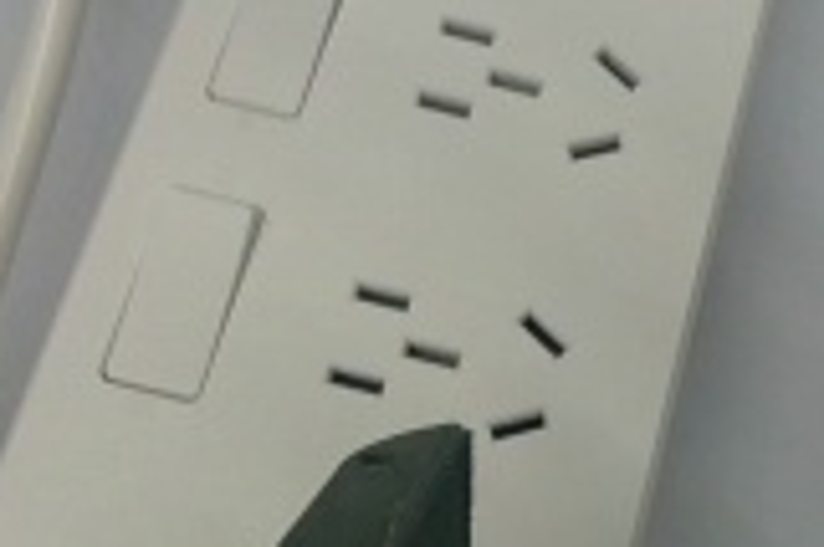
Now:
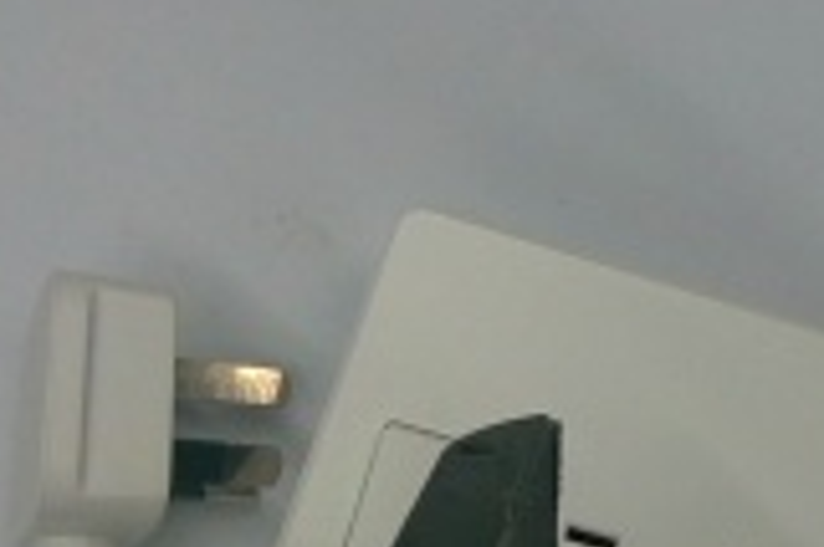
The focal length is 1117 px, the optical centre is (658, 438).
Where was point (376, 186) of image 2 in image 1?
out of view
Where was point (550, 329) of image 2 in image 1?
out of view
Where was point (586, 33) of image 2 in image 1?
out of view
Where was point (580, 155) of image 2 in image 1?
out of view
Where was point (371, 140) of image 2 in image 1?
out of view
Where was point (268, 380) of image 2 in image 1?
out of view
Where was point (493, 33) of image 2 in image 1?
out of view
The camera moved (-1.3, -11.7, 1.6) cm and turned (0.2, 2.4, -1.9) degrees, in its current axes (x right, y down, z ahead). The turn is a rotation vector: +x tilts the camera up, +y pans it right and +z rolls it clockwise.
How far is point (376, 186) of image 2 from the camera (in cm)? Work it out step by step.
Same point in image 1: out of view, so can't triangulate
Depth ~ 19.4 cm
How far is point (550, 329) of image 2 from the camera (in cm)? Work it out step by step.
Same point in image 1: out of view, so can't triangulate
Depth ~ 16.7 cm
